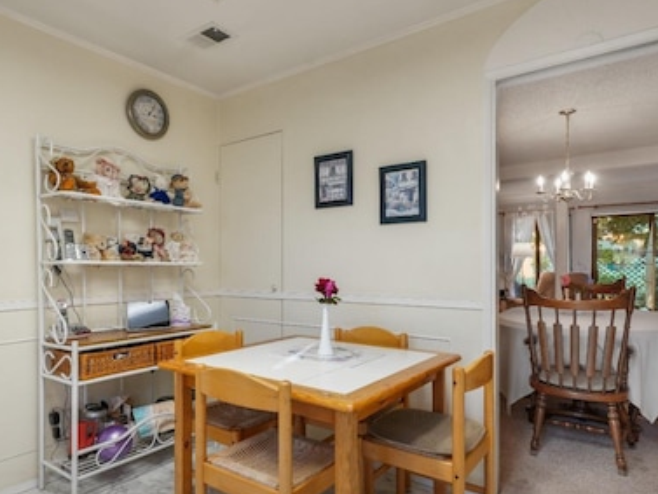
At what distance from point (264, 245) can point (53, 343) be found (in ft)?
4.76

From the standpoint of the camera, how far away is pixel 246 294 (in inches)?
132

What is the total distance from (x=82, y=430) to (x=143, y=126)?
1.87 m

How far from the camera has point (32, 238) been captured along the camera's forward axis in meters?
2.41

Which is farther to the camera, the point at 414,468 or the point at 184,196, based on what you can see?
the point at 184,196

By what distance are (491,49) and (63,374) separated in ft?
8.91

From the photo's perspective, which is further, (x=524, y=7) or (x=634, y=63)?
(x=634, y=63)

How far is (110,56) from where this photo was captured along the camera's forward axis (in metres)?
2.83

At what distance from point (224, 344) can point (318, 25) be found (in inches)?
71.0

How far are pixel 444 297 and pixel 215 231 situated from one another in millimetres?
1797

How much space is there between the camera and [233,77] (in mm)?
3235

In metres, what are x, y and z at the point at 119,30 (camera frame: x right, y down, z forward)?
(-1.18, -1.20, 2.58)

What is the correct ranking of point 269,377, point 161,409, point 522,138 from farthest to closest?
1. point 522,138
2. point 161,409
3. point 269,377

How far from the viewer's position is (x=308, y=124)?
10.1 ft

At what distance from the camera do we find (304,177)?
10.1ft

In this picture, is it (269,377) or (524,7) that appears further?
(524,7)

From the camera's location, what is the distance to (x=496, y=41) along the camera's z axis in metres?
2.43

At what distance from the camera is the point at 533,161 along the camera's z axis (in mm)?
6322

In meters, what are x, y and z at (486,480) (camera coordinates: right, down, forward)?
(0.65, 0.98, 1.96)

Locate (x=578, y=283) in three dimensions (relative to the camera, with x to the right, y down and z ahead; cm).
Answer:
(234, 36, 459)

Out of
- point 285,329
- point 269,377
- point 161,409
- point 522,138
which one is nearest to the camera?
point 269,377

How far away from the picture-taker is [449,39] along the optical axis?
2.57 m

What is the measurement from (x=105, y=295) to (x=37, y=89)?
1.21 metres
